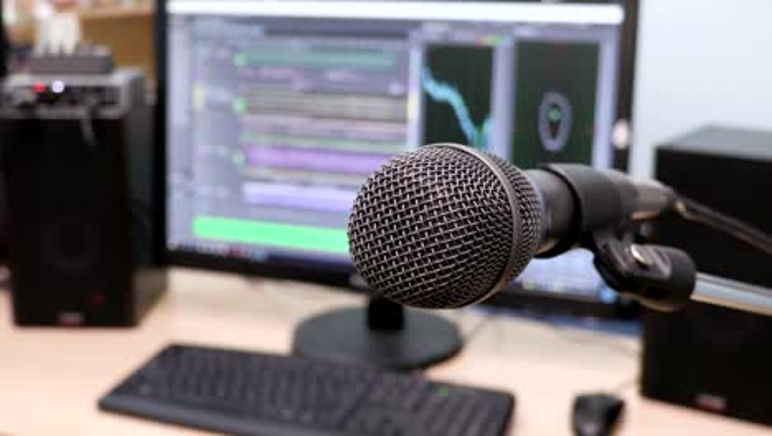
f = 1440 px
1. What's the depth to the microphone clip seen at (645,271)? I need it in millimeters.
470
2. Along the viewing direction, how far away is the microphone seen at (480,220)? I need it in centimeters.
43.0
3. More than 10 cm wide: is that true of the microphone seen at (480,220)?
Nope.
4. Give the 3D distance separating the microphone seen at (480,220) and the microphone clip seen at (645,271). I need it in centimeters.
7.2
